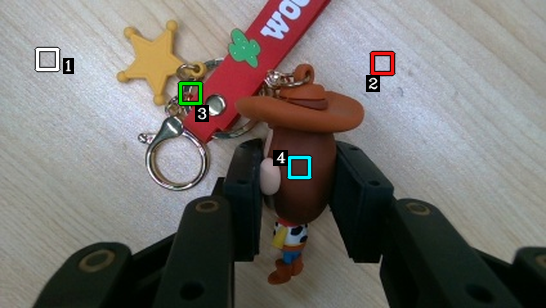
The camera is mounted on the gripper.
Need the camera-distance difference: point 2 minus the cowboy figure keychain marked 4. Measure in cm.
2.5 cm
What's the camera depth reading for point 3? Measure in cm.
10.6 cm
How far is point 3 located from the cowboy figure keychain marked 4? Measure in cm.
5.3 cm
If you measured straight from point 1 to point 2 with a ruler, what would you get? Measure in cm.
12.5 cm
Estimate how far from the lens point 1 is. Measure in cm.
10.3 cm
